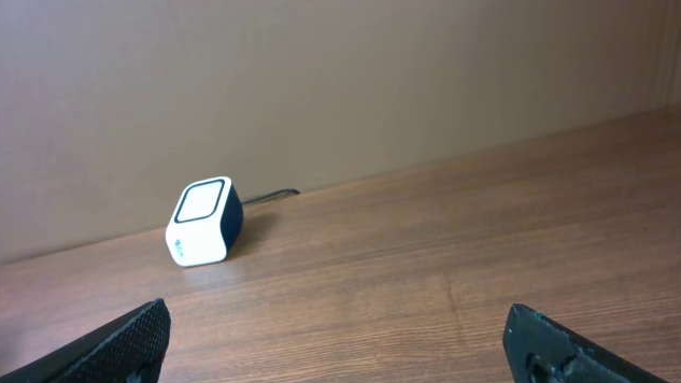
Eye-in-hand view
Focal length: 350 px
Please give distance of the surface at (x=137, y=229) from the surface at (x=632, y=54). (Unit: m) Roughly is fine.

I'd say 0.92 m.

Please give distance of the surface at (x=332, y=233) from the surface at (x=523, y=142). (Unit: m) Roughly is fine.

I'd say 0.37 m.

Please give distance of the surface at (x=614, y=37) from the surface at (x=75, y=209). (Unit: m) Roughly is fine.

I'd say 0.98 m.

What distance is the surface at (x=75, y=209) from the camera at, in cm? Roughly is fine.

Its depth is about 67 cm.

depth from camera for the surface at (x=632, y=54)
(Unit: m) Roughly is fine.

The camera is 0.54 m from the surface at (x=632, y=54).

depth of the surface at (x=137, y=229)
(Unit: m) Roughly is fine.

It's roughly 0.69 m from the lens.

